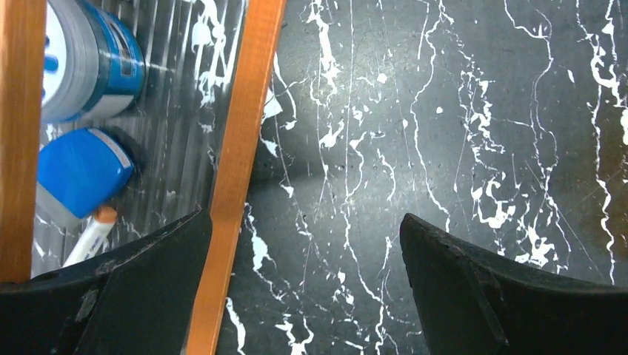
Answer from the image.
**Estimate, in the real 3D scene, the distance from the white pen located at 92,237 to the surface at 372,302. (in cm)**
21.9 cm

**the white pen located at 92,237 further than 29 cm from cam
Yes or no?**
No

**How far is the surface at 372,302 from where the picture was taken? (in cm)**
26.2 cm

